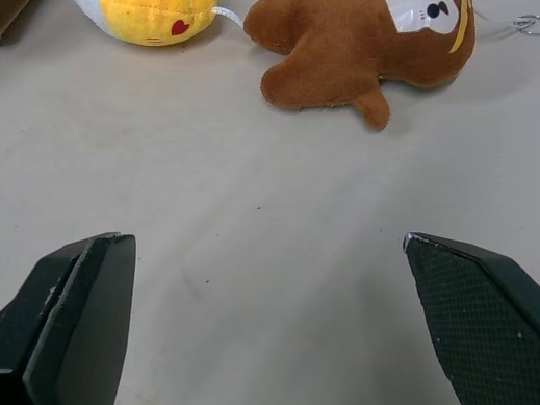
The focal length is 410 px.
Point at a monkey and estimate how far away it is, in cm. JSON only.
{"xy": [366, 32], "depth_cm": 18.8}
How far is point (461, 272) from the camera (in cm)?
8.0
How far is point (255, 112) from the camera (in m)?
0.204
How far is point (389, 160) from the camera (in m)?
0.179
